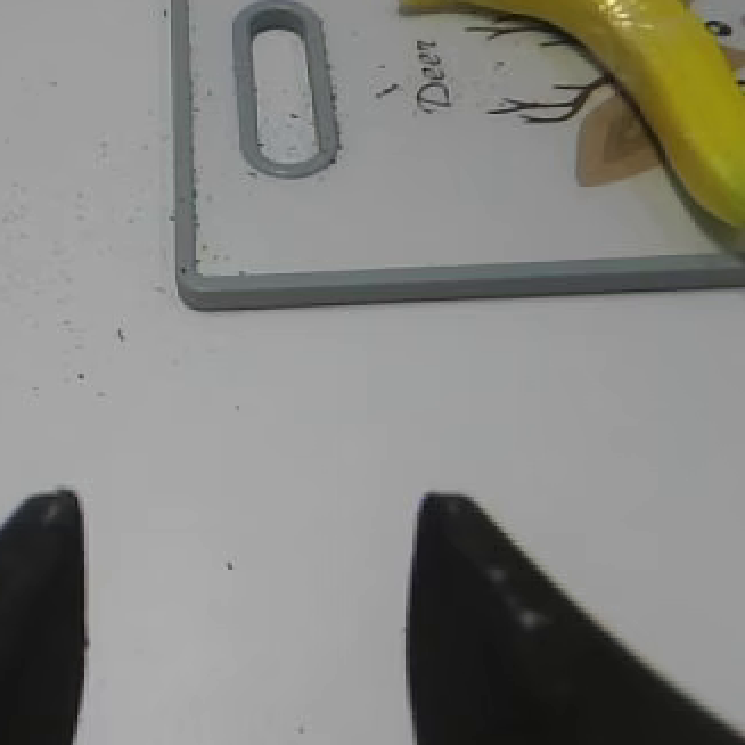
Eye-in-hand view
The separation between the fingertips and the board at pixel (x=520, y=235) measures 32 centimeters.
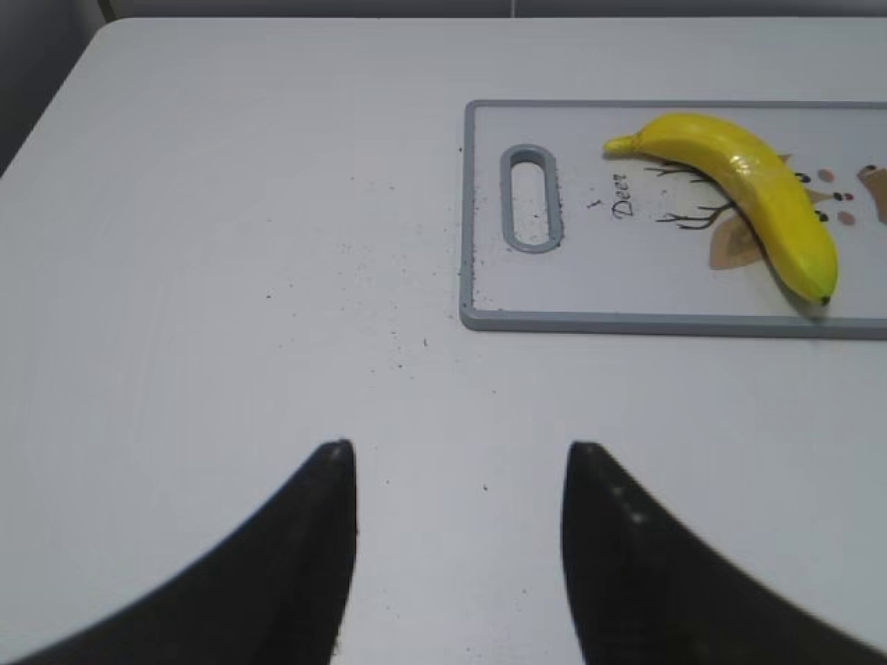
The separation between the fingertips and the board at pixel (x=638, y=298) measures 31 centimeters.
